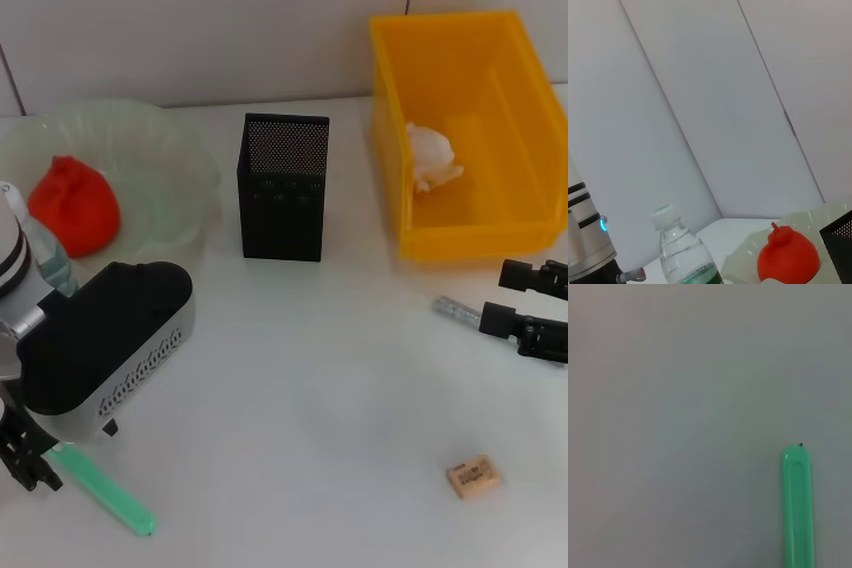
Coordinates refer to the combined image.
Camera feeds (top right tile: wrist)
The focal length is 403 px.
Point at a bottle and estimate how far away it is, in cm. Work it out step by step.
Pixel: (693, 274)
Edge pixels: (666, 278), (711, 256)
Size in the image = sqrt((711 - 666)^2 + (278 - 256)^2) = 50 px
Actual size ≈ 5.8 cm
Distance = focal length * actual size / size in the image = 403 * 5.8 / 50 = 46.7 cm
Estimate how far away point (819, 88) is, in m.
0.595
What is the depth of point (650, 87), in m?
0.997
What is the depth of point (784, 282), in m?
0.521
